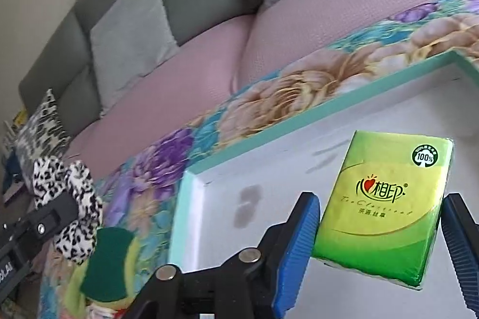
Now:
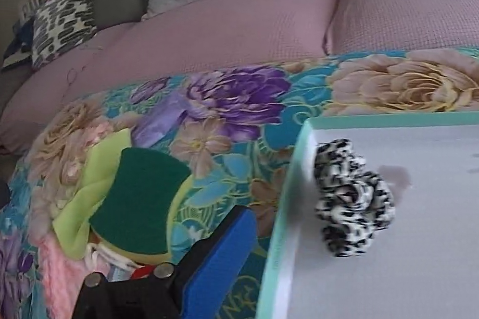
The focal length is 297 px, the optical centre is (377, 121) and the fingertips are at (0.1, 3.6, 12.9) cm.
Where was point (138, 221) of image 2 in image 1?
[108, 281]
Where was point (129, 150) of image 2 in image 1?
[98, 232]
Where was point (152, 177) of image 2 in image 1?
[110, 247]
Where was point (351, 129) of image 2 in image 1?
[218, 166]
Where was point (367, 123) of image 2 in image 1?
[228, 156]
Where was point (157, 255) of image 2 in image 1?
[122, 300]
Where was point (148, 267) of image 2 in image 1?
[121, 311]
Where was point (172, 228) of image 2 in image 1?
[133, 280]
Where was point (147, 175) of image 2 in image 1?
[107, 247]
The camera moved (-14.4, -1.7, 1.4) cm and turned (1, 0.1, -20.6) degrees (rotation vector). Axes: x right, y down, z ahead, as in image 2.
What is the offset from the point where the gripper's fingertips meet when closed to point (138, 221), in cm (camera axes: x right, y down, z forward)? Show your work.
In image 1: (108, 281)
Lens distortion: too large to triangulate
Estimated depth ≈ 16.0 cm
Right of the camera ≈ -18.0 cm
Down from the camera ≈ 7.6 cm
Offset = (right, down, depth) − fingertips = (-18.0, 7.6, 16.0) − (0.1, 3.6, 12.9) = (-18.1, 4.0, 3.1) cm
Between the fingers? no
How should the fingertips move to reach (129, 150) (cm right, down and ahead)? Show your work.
In image 1: (98, 232)
Lens distortion: too large to triangulate
Estimated depth ≈ 19.3 cm
Right of the camera ≈ -22.0 cm
Down from the camera ≈ 2.5 cm
Offset = (right, down, depth) − fingertips = (-22.0, 2.5, 19.3) − (0.1, 3.6, 12.9) = (-22.1, -1.1, 6.4) cm
Between the fingers? no
